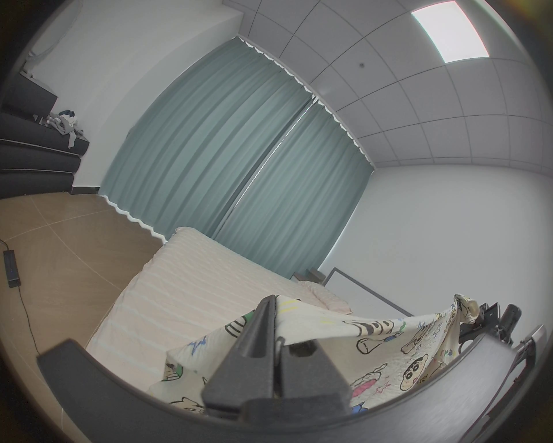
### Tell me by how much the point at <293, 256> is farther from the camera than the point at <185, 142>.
That's about 2.5 feet.

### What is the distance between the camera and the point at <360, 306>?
Depth: 4.9 feet.

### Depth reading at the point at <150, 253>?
3.8 feet from the camera.

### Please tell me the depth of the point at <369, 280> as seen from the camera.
Approximately 5.3 feet.

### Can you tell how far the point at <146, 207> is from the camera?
4.7 feet or so.

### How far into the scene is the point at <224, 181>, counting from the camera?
5.6 feet.

